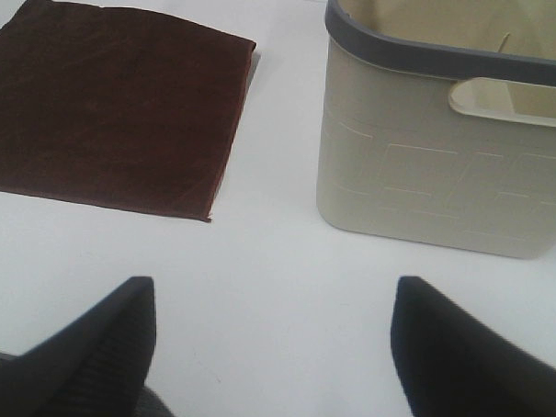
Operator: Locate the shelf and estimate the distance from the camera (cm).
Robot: I'd need a view that shows the shelf, and this one doesn't.
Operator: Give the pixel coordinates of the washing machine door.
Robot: I can't see the washing machine door here.
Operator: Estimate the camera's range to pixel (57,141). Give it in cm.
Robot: 47.5 centimeters.
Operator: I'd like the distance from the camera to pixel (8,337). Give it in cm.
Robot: 35.4 centimeters.
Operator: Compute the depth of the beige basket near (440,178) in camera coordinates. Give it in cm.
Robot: 33.8 centimeters.
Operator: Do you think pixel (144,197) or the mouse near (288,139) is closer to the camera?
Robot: I can't answer that: there isn't a mouse in the photo.
